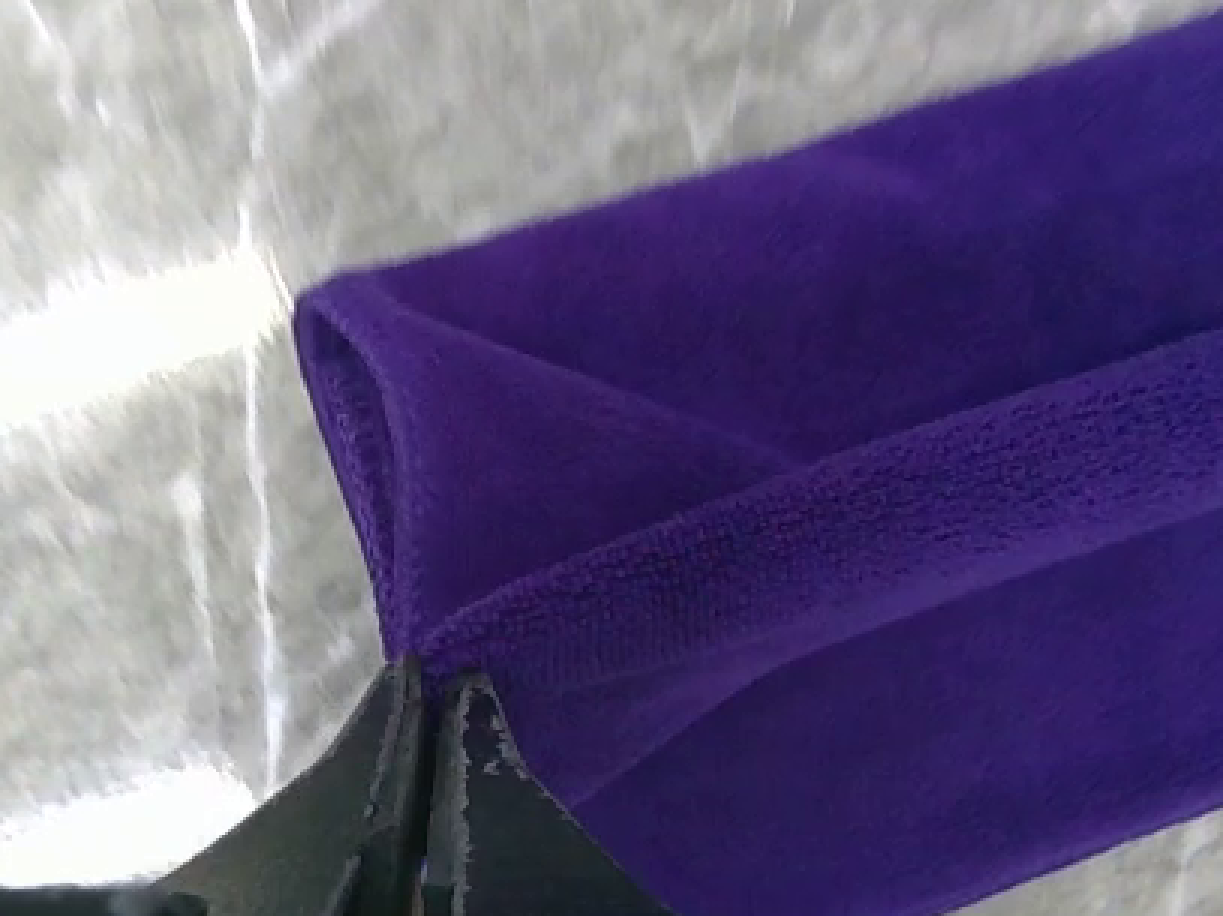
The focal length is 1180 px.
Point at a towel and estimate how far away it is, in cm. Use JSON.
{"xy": [924, 503], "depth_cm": 18.6}
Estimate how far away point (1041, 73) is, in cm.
22.5
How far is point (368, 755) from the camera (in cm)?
11.0
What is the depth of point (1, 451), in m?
0.215
